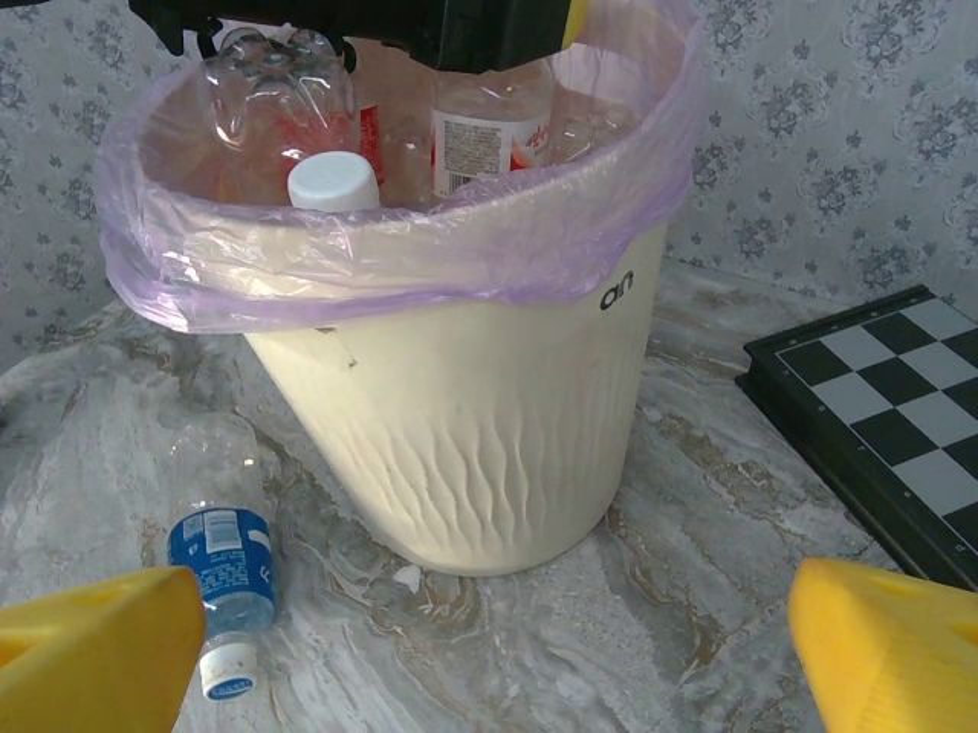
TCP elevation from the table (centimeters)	30
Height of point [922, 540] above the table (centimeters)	4
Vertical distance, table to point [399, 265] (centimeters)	29
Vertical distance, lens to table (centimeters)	40
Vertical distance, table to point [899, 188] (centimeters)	11
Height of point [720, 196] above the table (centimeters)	7
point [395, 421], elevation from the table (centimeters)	19
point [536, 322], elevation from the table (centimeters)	24
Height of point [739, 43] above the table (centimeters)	21
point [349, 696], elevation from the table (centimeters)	0
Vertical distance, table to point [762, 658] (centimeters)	0
